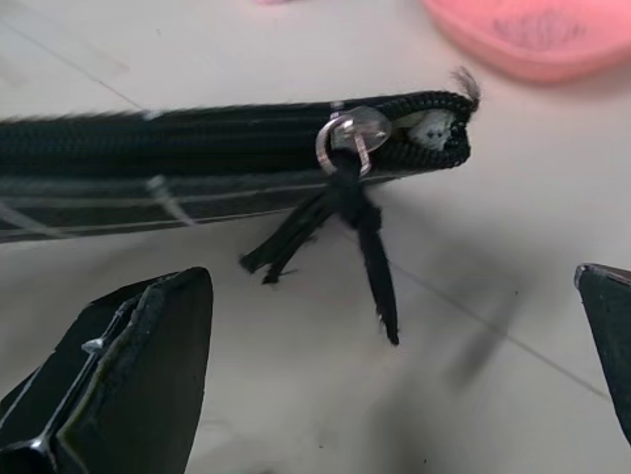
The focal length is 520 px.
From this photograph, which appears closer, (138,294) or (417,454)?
(138,294)

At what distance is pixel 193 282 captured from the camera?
3.46 inches

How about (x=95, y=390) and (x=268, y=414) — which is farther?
(x=268, y=414)

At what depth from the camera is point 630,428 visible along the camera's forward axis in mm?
82

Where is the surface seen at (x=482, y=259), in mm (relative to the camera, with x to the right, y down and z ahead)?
(63, 8, 194)

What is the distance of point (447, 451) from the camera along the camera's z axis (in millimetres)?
149

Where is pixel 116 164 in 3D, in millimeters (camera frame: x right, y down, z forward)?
(-35, -13, 93)

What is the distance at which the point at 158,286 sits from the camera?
0.079 meters

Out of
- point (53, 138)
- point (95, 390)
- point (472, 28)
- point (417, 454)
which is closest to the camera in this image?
point (95, 390)

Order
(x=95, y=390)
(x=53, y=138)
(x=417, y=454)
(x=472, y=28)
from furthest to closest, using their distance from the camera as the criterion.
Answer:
(x=472, y=28) > (x=417, y=454) > (x=53, y=138) > (x=95, y=390)

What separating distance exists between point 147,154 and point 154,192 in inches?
0.47

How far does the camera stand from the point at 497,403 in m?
0.157

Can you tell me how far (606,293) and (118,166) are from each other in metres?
0.089

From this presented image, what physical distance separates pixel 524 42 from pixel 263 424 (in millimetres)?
249

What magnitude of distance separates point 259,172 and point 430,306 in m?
0.104

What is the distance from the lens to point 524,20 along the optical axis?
0.962 feet

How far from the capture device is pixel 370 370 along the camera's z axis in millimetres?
169

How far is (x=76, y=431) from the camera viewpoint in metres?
0.057

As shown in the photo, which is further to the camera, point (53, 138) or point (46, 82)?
point (46, 82)

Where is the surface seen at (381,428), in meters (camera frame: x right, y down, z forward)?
(0.020, 0.058, 0.157)

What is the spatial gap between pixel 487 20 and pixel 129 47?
22.5 cm

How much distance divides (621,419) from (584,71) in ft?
0.737

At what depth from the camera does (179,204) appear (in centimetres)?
11.6
